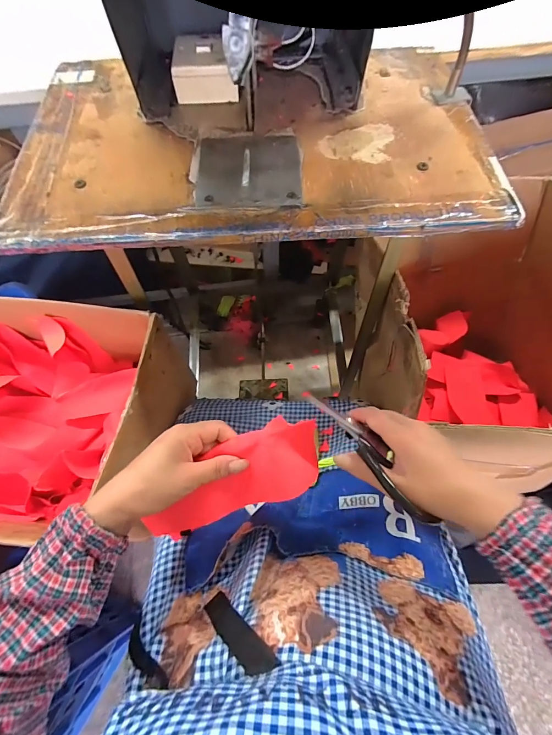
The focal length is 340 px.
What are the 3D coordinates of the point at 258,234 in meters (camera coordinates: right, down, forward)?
(-0.020, -0.151, 0.383)

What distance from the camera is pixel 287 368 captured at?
1146mm

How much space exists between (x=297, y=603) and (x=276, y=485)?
0.357 ft

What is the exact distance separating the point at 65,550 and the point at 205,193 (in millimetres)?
391

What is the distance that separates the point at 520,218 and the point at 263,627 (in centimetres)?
50.0

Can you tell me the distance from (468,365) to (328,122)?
0.639m

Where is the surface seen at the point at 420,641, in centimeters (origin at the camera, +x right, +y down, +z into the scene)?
(12.8, 24.2, 29.8)

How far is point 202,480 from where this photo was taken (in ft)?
1.046

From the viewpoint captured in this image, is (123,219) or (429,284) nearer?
(123,219)

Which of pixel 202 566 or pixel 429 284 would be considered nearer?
pixel 202 566

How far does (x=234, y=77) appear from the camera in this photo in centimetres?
28.5

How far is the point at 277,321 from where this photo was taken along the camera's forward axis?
1.202 metres

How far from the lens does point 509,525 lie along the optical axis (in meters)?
0.263

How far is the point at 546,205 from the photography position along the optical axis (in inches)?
24.17

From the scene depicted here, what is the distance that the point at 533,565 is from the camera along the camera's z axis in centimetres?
25.4

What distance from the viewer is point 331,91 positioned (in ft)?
1.608

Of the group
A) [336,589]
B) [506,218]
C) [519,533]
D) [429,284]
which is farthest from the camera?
[429,284]

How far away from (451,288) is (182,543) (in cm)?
87.9

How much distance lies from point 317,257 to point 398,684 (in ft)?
3.286

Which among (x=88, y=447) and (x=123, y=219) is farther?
(x=88, y=447)

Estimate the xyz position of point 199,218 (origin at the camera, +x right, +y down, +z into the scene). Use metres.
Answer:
(-0.088, -0.171, 0.387)

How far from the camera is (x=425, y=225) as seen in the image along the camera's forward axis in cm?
38.2

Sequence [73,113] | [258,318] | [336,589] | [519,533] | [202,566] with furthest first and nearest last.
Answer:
1. [258,318]
2. [73,113]
3. [202,566]
4. [336,589]
5. [519,533]
